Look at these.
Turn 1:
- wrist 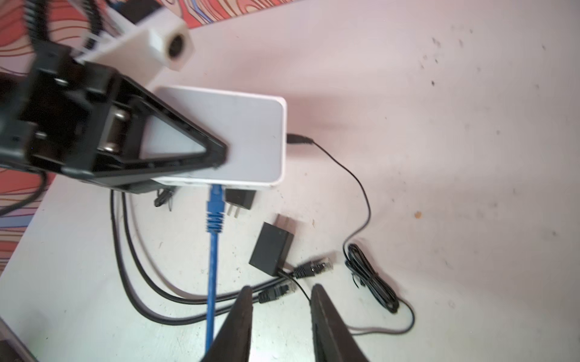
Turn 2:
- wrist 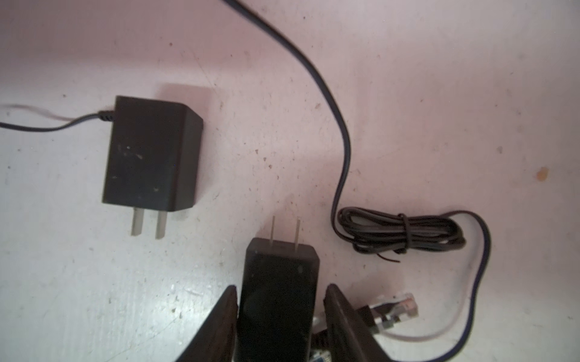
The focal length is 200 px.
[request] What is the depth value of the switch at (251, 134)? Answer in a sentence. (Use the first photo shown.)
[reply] The camera is separated from the switch at (251, 134) by 16 centimeters.
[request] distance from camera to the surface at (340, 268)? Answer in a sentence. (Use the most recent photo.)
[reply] The surface at (340, 268) is at a depth of 12 centimeters.
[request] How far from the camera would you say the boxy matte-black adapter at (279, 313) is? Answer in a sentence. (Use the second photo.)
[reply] From the lens, the boxy matte-black adapter at (279, 313) is about 9 centimeters away.
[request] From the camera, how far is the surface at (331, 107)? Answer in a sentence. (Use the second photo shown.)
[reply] The range from the camera to the surface at (331, 107) is 12 centimeters.
